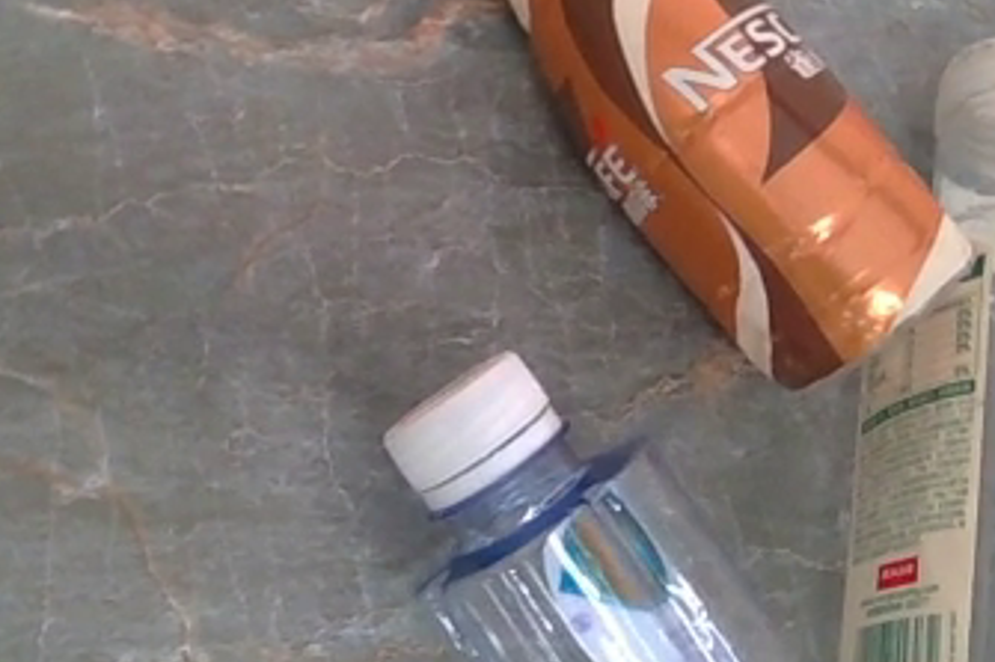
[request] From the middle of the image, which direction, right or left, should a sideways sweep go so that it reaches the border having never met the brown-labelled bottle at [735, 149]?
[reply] left
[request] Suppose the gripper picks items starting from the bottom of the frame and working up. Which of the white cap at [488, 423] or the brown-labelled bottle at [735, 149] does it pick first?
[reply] the white cap
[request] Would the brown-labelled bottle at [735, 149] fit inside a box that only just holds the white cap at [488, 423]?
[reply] no
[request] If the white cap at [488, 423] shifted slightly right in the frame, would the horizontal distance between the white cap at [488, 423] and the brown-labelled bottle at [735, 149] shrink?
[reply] yes
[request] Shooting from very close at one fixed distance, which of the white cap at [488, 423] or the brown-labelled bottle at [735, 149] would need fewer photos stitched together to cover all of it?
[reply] the white cap
